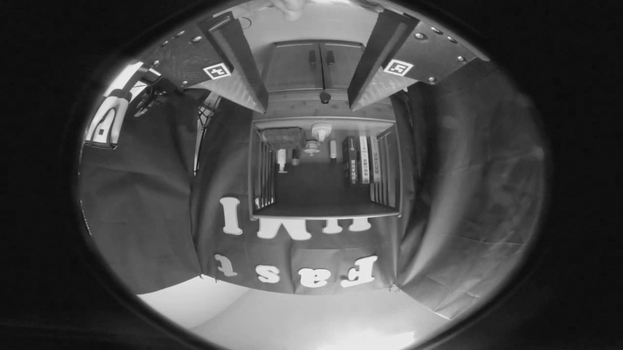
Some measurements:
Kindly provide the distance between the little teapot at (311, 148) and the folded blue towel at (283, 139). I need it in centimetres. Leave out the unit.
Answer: 20.5
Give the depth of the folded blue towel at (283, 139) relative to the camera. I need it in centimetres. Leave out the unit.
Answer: 60.5
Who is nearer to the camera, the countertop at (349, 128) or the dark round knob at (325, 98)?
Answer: dark round knob
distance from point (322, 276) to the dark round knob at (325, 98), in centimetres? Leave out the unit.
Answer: 126.7
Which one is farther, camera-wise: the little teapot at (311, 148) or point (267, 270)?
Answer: point (267, 270)
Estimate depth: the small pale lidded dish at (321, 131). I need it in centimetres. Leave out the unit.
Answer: 57.6
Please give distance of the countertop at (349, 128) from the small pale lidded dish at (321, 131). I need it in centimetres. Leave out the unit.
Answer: 13.2
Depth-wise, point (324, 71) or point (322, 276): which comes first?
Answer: point (324, 71)
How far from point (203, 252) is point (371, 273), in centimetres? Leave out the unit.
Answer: 134.8
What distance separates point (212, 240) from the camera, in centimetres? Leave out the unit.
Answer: 94.6
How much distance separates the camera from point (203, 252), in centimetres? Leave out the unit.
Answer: 89.6
